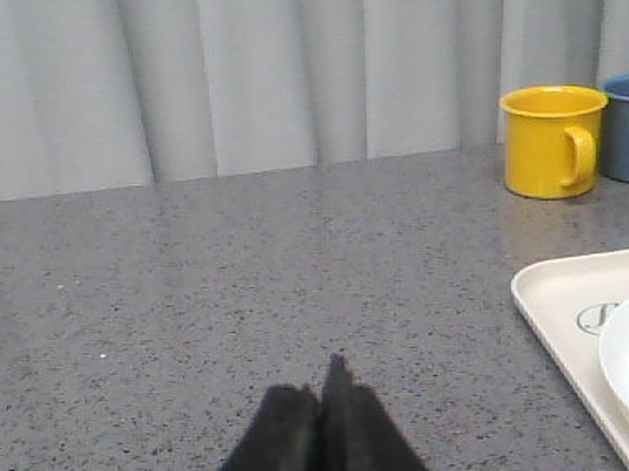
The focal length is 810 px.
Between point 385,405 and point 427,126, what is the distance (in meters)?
0.39

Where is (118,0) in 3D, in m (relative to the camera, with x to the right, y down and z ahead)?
(-0.159, -0.190, 0.671)

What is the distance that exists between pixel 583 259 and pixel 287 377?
200 mm

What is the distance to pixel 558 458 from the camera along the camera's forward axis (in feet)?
1.16

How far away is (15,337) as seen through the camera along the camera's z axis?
497mm

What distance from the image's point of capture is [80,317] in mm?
512

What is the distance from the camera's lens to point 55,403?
1.400ft

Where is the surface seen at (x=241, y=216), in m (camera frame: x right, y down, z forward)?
(-0.058, -0.015, 0.645)

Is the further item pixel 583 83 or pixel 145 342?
pixel 583 83

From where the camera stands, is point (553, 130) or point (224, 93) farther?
point (224, 93)

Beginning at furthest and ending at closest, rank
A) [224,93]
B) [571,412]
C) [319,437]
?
[224,93] → [571,412] → [319,437]

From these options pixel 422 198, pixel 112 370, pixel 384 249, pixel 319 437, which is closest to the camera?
pixel 319 437

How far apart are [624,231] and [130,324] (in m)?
0.34

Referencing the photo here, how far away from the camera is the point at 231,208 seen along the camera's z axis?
26.02 inches

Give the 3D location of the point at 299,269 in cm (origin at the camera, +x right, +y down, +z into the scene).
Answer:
(-1.0, 2.3, 54.7)

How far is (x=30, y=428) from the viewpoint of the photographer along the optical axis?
0.41 metres

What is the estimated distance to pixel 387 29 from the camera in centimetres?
69.3

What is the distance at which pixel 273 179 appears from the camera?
71.4 centimetres

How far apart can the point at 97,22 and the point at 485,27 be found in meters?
0.33

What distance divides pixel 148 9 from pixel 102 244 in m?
0.20

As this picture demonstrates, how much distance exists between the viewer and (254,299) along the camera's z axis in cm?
51.6

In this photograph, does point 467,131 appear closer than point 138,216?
No

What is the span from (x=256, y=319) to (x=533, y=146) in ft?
0.85
